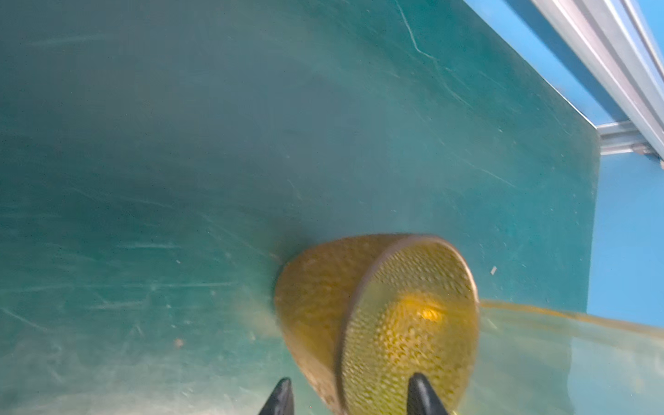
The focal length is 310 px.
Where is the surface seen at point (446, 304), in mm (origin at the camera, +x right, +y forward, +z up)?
(52, 136, -41)

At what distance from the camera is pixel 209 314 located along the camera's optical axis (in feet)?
0.47

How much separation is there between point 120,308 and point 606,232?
1.861 ft

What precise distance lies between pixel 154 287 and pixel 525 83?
343 mm

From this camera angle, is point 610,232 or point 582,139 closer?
point 582,139

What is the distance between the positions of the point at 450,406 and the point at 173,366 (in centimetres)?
11.7

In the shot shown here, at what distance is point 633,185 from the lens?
1.339ft

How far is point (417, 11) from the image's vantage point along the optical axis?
214mm

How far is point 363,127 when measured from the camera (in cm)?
19.0

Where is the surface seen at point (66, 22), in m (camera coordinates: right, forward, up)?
(-0.095, 0.119, 0.062)

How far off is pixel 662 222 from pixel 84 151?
589 mm

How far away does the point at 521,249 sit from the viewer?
0.973 feet

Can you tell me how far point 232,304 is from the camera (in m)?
0.15

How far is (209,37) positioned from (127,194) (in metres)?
0.07

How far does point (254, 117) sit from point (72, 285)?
0.10 meters

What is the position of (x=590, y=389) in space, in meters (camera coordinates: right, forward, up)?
(0.100, 0.111, -0.065)

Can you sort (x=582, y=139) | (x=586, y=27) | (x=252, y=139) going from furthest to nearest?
1. (x=582, y=139)
2. (x=586, y=27)
3. (x=252, y=139)

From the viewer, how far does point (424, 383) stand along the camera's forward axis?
85mm

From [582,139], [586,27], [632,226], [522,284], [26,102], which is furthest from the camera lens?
[632,226]

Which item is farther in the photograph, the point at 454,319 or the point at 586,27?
the point at 586,27

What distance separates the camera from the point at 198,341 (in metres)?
0.14

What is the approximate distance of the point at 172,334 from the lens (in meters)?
0.14

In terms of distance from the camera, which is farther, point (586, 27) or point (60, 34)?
point (586, 27)
